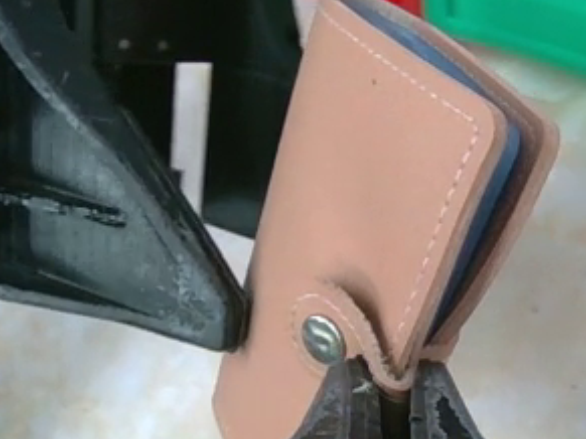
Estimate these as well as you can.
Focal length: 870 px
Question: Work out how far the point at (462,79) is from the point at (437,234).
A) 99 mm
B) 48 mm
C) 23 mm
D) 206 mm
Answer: C) 23 mm

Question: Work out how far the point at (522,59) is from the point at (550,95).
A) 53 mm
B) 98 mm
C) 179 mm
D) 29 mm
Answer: D) 29 mm

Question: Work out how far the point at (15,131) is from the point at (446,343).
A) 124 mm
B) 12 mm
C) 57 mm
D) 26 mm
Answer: A) 124 mm

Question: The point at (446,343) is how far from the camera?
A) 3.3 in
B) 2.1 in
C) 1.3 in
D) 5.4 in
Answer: D) 5.4 in

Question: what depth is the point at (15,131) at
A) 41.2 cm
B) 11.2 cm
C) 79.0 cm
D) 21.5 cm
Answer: D) 21.5 cm

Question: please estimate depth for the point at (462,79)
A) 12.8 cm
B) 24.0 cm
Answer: A) 12.8 cm

